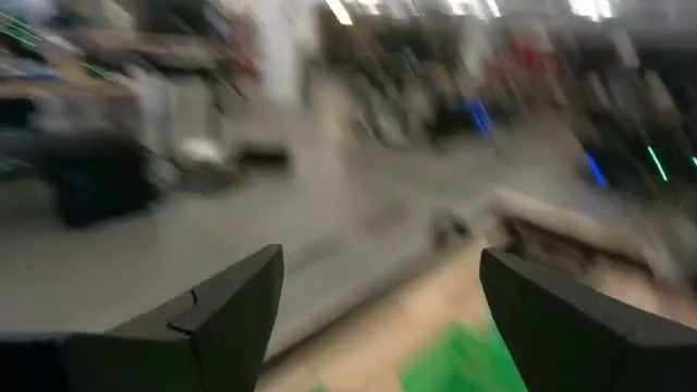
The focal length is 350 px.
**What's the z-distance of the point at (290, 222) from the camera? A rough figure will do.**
Depth: 200cm.

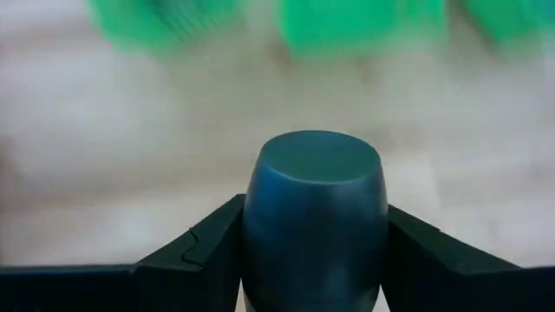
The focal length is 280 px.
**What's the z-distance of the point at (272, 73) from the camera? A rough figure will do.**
Depth: 26cm.

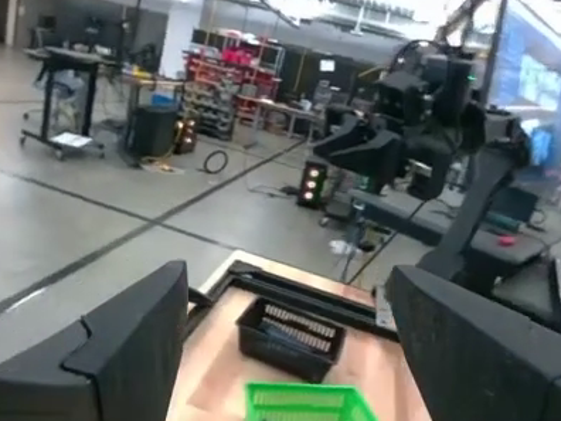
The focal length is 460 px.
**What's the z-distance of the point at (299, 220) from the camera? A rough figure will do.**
Depth: 398cm.

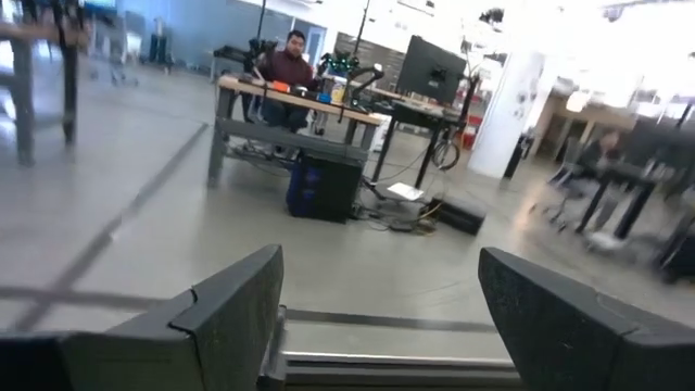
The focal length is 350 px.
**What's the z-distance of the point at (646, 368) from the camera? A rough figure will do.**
Depth: 5cm.

